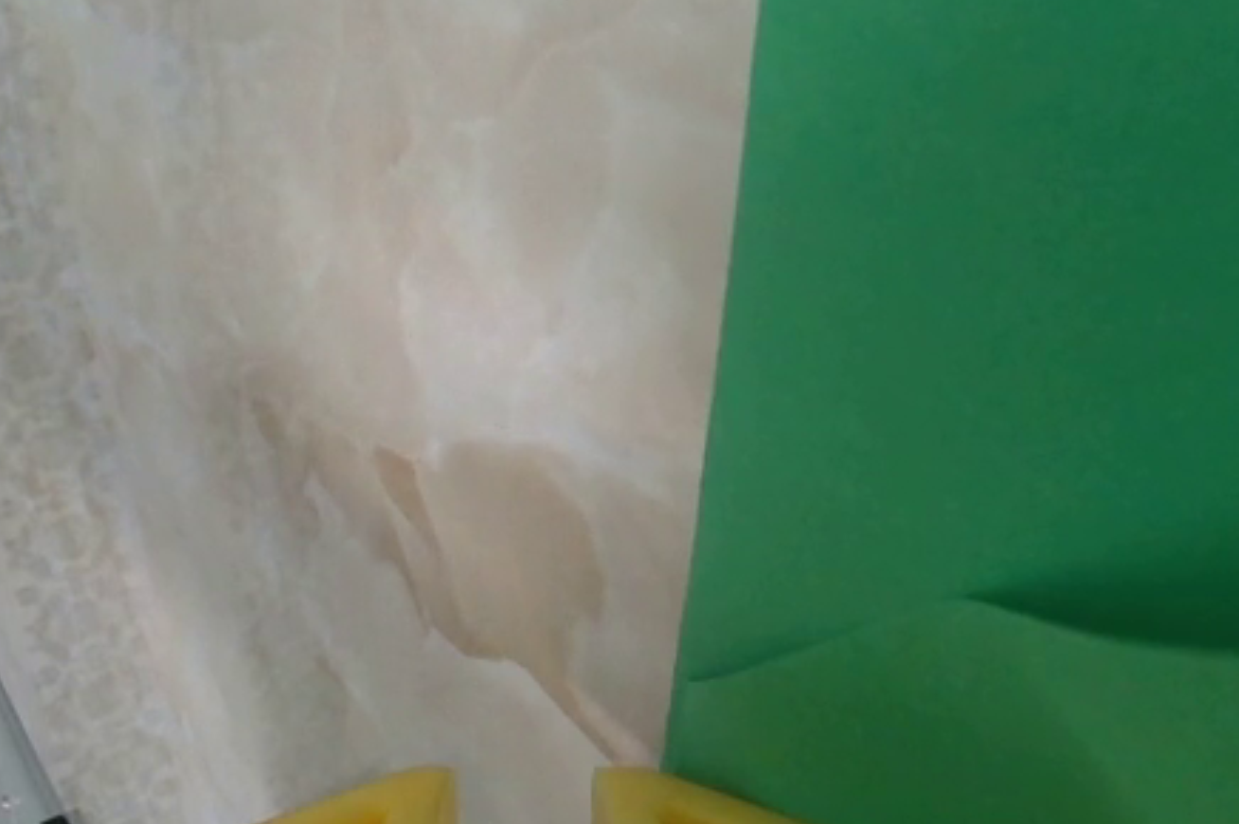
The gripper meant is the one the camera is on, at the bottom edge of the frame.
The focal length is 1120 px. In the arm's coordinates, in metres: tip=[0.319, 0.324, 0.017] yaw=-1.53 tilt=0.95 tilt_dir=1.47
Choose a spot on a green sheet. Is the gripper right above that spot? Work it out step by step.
Green sheet: pixel (1064, 544)
Where the gripper would land: (623, 774)
Offset right in the picture ≈ 0.036 m
Offset up in the picture ≈ 0.038 m
Picture right, in the arm's axes = (cos(yaw), sin(yaw)) = (cos(-1.53), sin(-1.53)) = (0.041, -0.999)
Picture up, in the arm's axes = (-sin(yaw), cos(yaw)) = (0.999, 0.041)
Move = offset right * picture right + offset up * picture up = 0.036 * (0.041, -0.999) + 0.038 * (0.999, 0.041) = (0.039, -0.034) m
New position = tip + move = (0.319, 0.324) + (0.039, -0.034) = (0.358, 0.290) m
Length of the move = sqrt(0.039^2 + (-0.034)^2) = 0.052 m
Lined up (within 0.02 m)? 0.052 >= 0.02, so no
